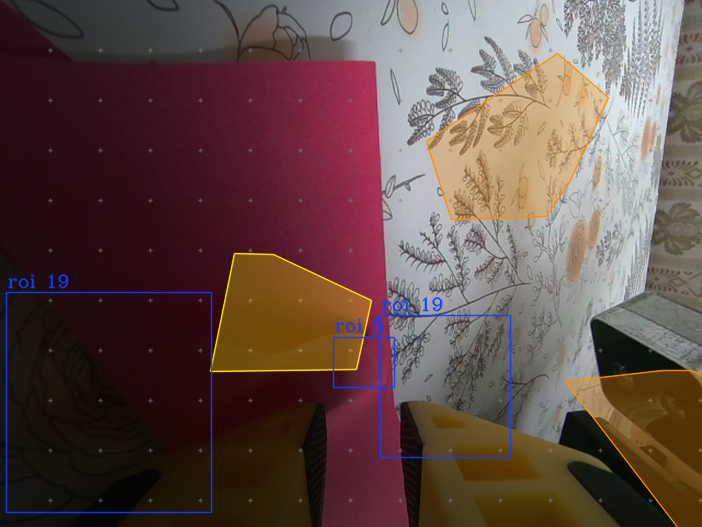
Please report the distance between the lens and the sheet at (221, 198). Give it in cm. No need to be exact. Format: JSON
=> {"result_cm": 7}
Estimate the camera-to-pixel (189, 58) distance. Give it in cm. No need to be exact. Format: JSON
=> {"result_cm": 7}
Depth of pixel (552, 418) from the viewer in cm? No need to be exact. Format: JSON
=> {"result_cm": 28}
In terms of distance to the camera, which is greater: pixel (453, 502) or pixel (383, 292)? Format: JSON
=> {"result": "pixel (383, 292)"}
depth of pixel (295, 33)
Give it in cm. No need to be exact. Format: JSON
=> {"result_cm": 8}
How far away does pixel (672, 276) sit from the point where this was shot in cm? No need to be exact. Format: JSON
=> {"result_cm": 55}
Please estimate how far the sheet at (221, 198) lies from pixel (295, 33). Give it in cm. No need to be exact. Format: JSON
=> {"result_cm": 4}
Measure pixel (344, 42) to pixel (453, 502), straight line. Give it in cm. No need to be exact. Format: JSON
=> {"result_cm": 9}
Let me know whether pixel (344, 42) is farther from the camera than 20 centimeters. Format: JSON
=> {"result": false}
